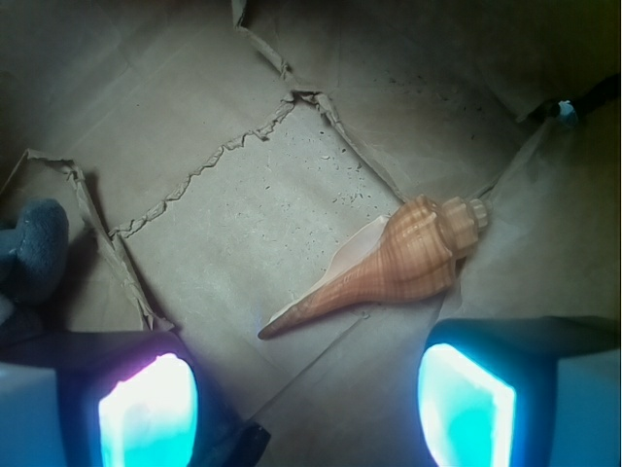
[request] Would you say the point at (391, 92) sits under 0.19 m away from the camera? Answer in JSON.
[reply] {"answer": true}
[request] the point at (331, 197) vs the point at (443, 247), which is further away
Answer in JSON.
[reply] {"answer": "point at (331, 197)"}
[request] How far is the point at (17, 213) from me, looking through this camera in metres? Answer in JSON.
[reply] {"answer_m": 0.15}
